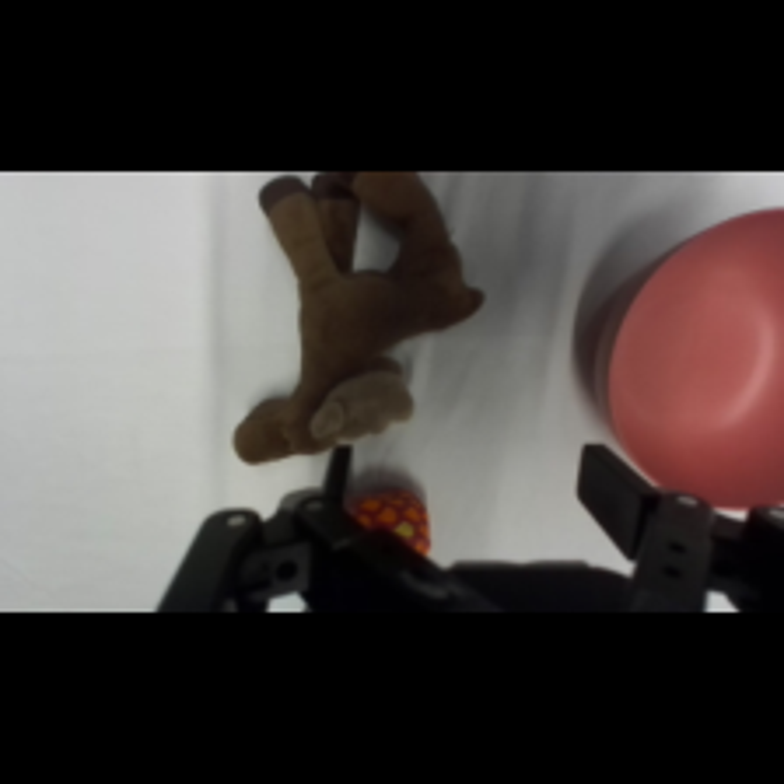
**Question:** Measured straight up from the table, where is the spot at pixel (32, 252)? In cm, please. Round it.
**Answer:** 0 centimetres

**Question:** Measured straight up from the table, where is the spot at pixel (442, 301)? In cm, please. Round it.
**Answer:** 5 centimetres

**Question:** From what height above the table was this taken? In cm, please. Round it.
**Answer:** 30 centimetres

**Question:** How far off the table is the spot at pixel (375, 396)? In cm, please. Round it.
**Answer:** 5 centimetres

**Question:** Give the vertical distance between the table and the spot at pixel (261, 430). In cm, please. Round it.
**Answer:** 4 centimetres

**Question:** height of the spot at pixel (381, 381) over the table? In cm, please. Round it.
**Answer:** 5 centimetres

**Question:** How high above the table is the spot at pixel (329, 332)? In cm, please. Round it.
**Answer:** 5 centimetres

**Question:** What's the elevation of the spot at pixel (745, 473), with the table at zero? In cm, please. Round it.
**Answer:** 3 centimetres

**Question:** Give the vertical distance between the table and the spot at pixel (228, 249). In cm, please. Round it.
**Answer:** 0 centimetres

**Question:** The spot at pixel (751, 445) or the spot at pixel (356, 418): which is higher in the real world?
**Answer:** the spot at pixel (356, 418)

